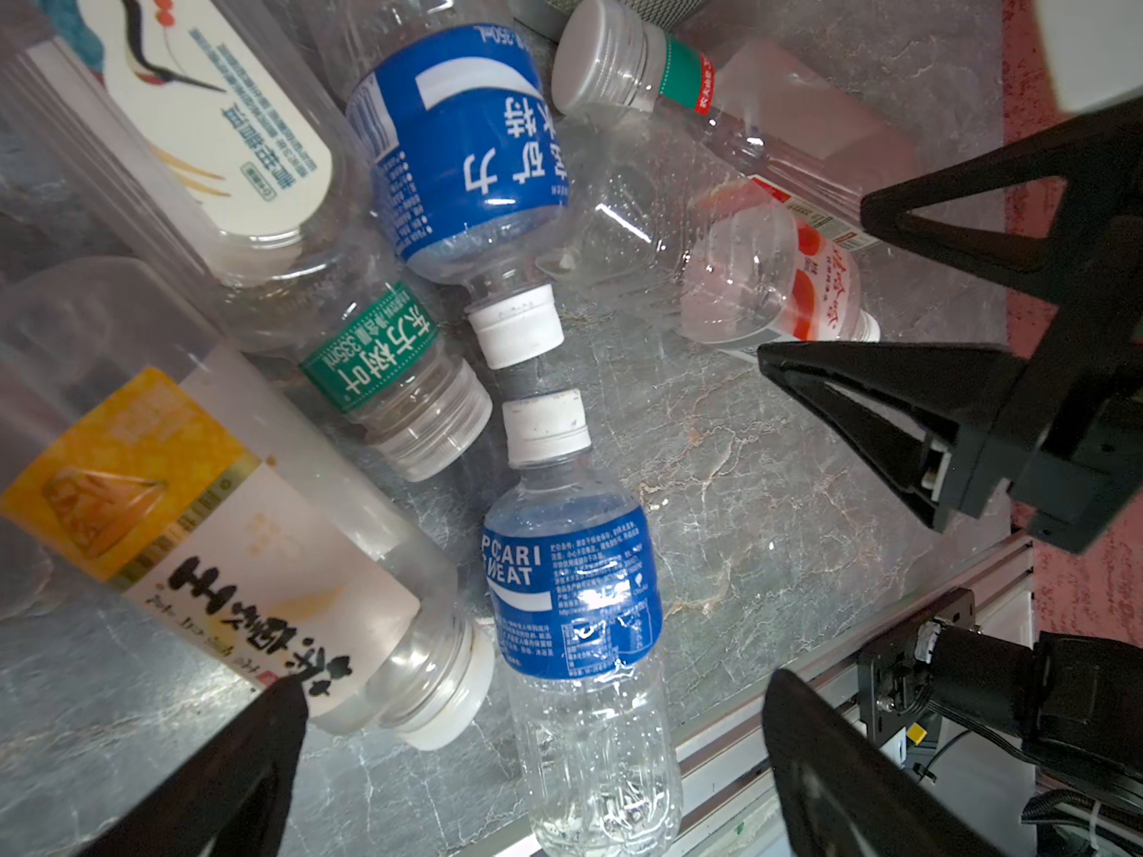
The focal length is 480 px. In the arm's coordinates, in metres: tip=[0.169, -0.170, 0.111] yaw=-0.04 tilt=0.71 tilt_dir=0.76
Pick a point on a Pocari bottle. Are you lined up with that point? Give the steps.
Pocari bottle: at (565, 528)
Spot straight below the gripper: (436, 619)
Offset right in the image ≈ 0.042 m
Offset up in the image ≈ 0.021 m
Image right, in the arm's axes = (cos(yaw), sin(yaw)) = (cos(-0.04), sin(-0.04)) = (0.999, -0.040)
Image up, in the arm's axes = (-sin(yaw), cos(yaw)) = (0.040, 0.999)
Move = offset right × image right + offset up × image up = 0.042 × (0.999, -0.040) + 0.021 × (0.040, 0.999) = (0.043, 0.019) m
Goal = tip + move = (0.169, -0.170) + (0.043, 0.019) = (0.212, -0.151) m
Length of the move = √(0.043² + 0.019²) = 0.047 m
Lined up (within 0.02 m)? 0.047 ≥ 0.02, so no
